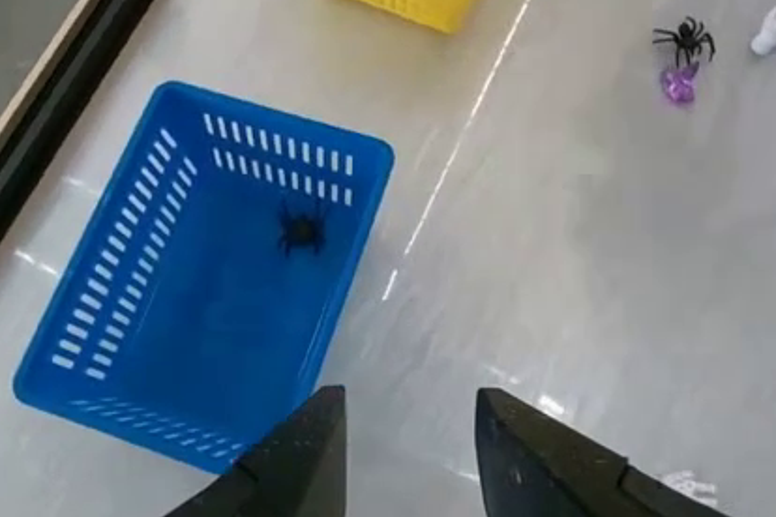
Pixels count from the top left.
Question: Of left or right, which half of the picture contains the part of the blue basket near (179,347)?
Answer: left

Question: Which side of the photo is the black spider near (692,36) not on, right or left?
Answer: left

